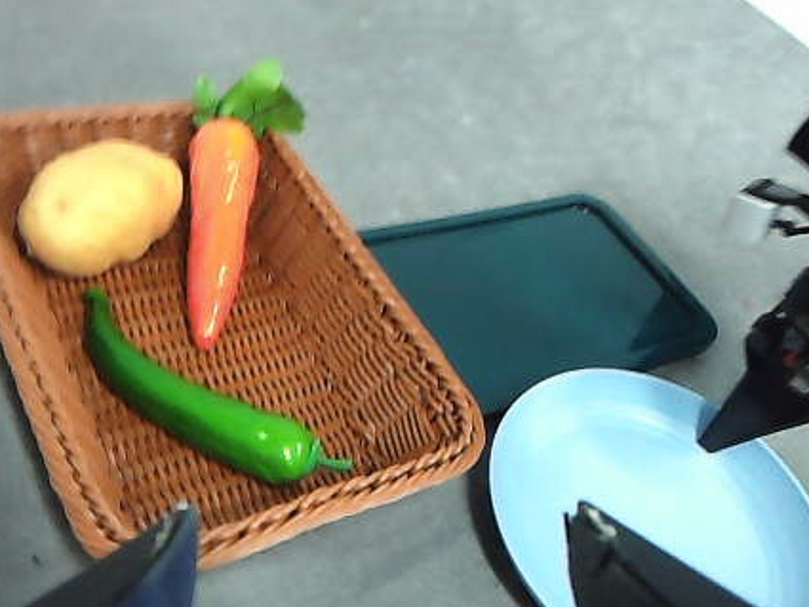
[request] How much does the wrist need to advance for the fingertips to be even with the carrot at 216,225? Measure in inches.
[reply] 14.1 in
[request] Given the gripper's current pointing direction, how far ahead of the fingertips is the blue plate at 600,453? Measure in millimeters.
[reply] 342 mm
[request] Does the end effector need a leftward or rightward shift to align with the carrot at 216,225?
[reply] left
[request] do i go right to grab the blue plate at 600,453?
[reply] yes
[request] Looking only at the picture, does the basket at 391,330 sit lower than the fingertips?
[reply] no
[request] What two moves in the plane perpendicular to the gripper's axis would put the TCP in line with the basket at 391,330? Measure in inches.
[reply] right by 0.1 in and down by 2.8 in
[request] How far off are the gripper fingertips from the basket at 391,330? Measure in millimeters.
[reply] 322 mm
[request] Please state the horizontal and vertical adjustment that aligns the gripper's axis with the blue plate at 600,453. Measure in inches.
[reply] right by 5.0 in and down by 6.2 in
